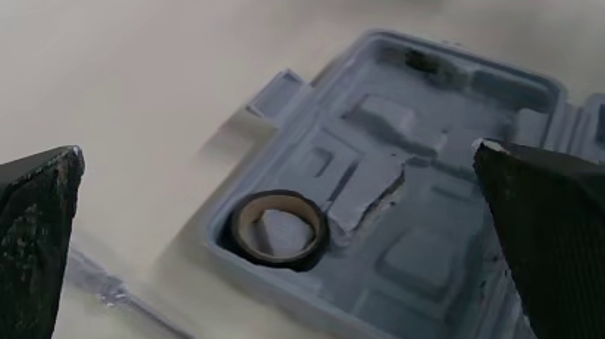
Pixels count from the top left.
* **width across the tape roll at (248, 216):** 4 cm
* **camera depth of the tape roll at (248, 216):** 26 cm
